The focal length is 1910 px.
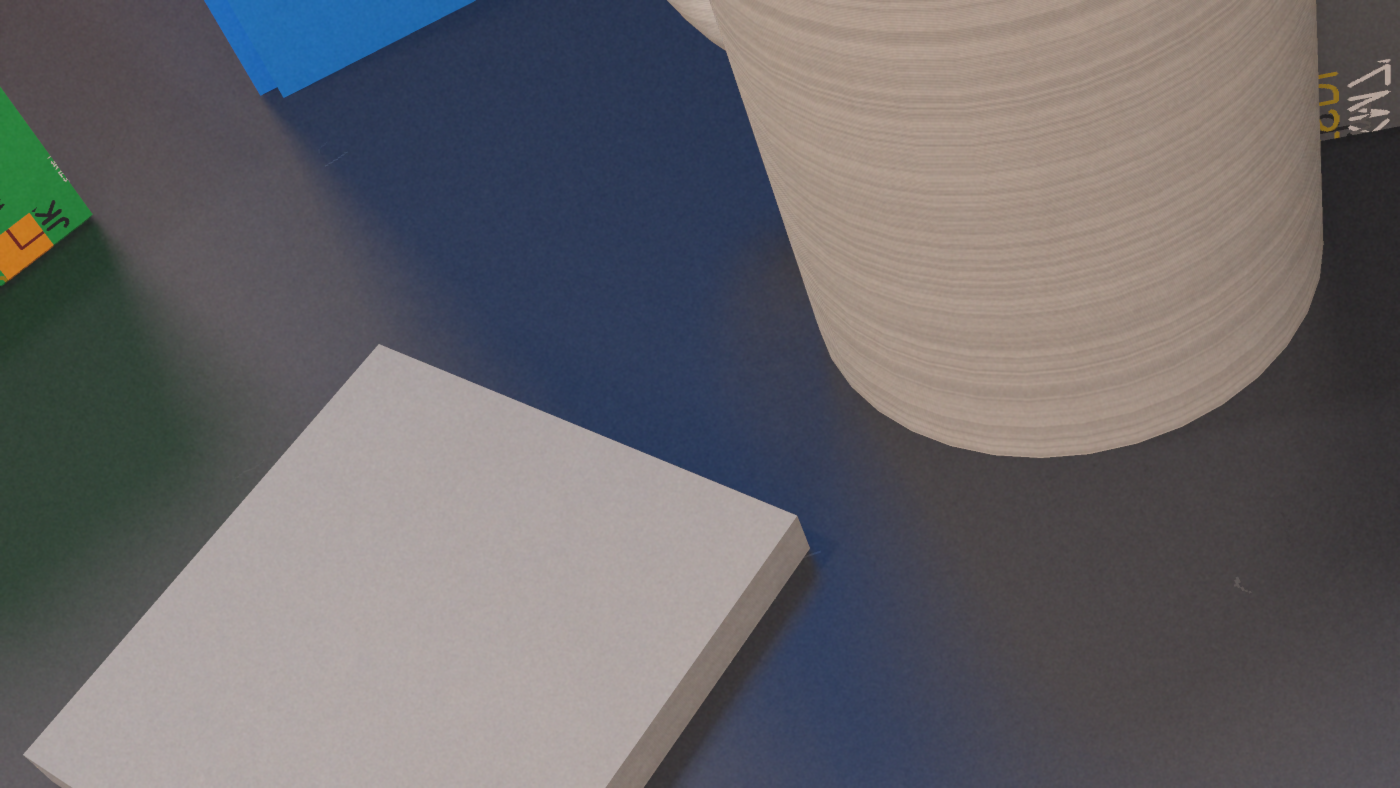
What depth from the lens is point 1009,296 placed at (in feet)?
0.72

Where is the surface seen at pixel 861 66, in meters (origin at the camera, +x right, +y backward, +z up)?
(0.017, -0.197, 0.034)

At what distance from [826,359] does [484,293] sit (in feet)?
0.19

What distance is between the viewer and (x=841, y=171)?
21.3 cm

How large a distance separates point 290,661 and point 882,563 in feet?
0.25

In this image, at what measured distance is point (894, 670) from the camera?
228 mm

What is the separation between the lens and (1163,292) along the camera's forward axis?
8.67 inches

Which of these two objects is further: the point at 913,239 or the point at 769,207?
the point at 769,207

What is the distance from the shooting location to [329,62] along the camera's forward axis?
331mm

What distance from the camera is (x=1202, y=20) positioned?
0.19m

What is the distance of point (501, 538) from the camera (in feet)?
0.81

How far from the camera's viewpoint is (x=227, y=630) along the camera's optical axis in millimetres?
250

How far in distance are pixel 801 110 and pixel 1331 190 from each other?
0.09 metres

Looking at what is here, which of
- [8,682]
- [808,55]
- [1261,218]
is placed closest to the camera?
[808,55]

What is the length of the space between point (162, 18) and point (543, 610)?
17.4 centimetres

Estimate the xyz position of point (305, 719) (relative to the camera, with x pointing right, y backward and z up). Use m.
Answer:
(-0.049, -0.238, -0.040)

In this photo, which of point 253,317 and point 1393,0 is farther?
point 253,317

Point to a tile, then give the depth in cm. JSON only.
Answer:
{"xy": [434, 609], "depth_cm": 24.3}
